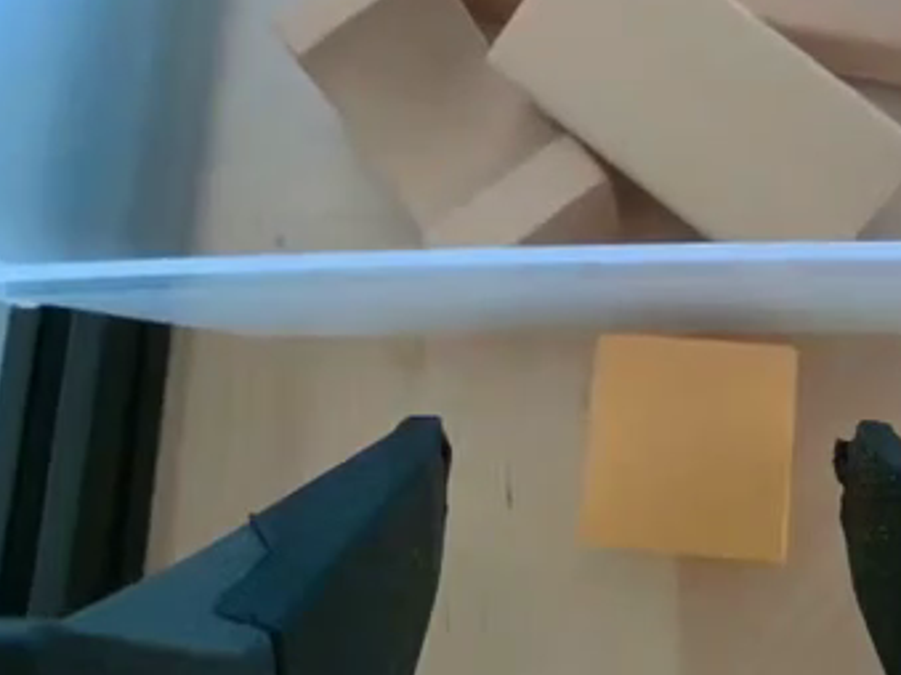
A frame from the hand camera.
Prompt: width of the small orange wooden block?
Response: About 2.9 cm

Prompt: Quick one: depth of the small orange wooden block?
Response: About 12.4 cm

